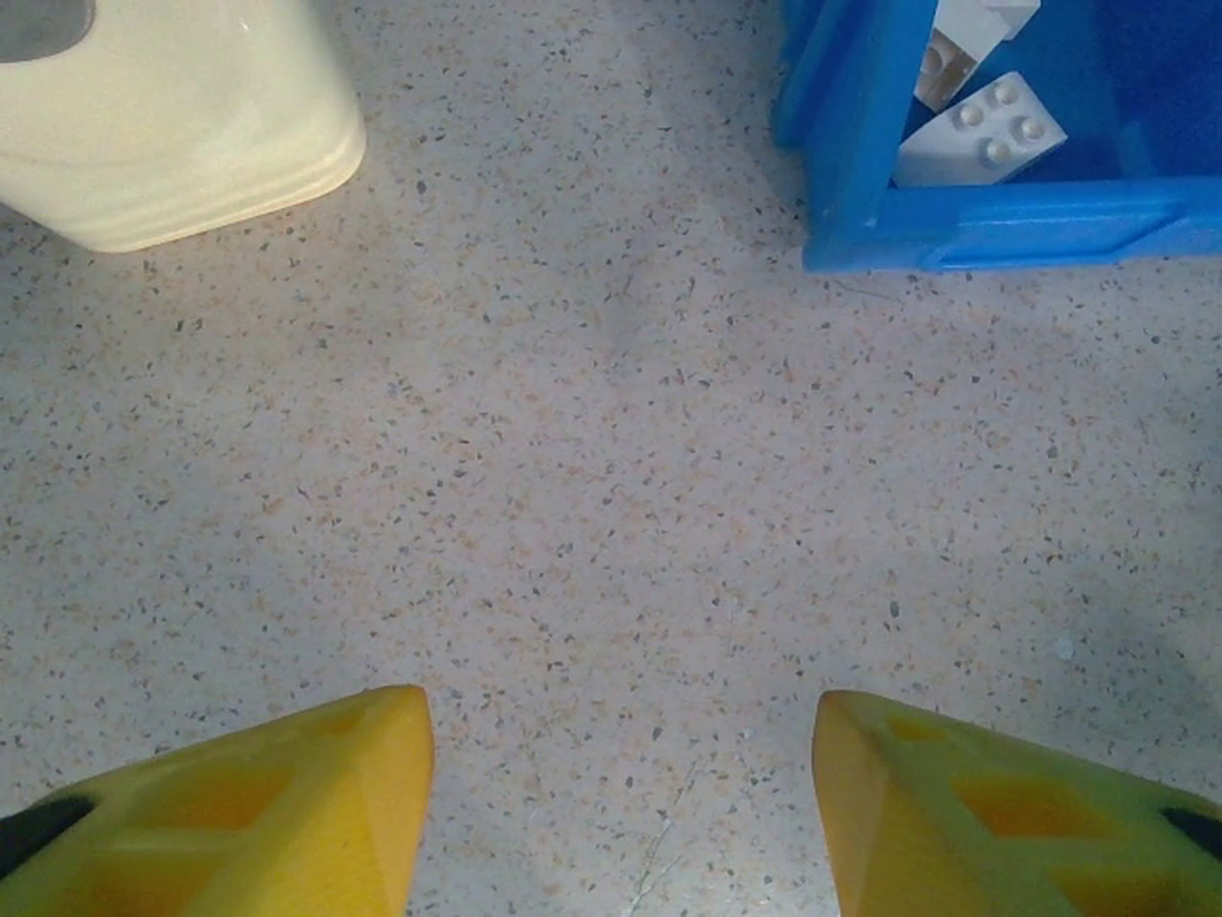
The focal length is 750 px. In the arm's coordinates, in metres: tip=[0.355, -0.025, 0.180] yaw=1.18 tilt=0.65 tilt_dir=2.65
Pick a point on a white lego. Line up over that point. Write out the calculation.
White lego: at (999, 128)
Spot straight below the gripper: (588, 638)
Offset right in the image ≈ 0.146 m
Offset up in the image ≈ 0.181 m
Image right, in the arm's axes = (cos(yaw), sin(yaw)) = (cos(1.18), sin(1.18)) = (0.381, 0.925)
Image up, in the arm's axes = (-sin(yaw), cos(yaw)) = (-0.925, 0.381)
Move = offset right · image right + offset up · image up = 0.146 · (0.381, 0.925) + 0.181 · (-0.925, 0.381) = (-0.112, 0.204) m
Goal = tip + move = (0.355, -0.025) + (-0.112, 0.204) = (0.243, 0.179) m
Distance to move = √((-0.112)² + 0.204²) = 0.233 m
Already lined up (within 0.02 m)? 0.233 ≥ 0.02, so no
